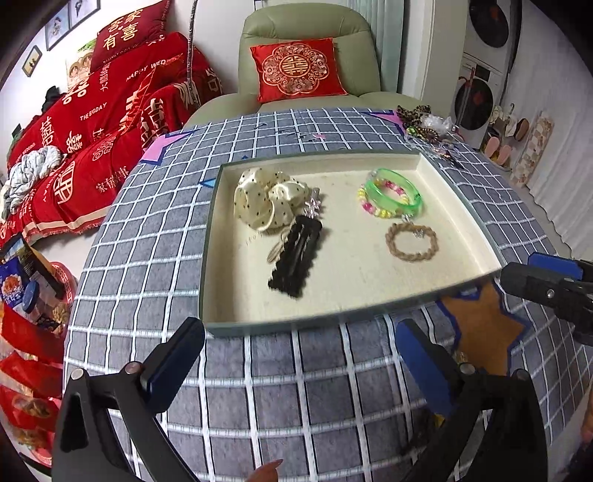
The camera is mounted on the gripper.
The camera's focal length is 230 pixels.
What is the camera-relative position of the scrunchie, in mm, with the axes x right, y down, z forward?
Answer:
(-30, -45, 219)
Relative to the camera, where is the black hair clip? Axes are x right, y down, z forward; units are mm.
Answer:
(-5, 10, 202)
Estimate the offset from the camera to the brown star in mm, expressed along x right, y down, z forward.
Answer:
(192, 78, 162)
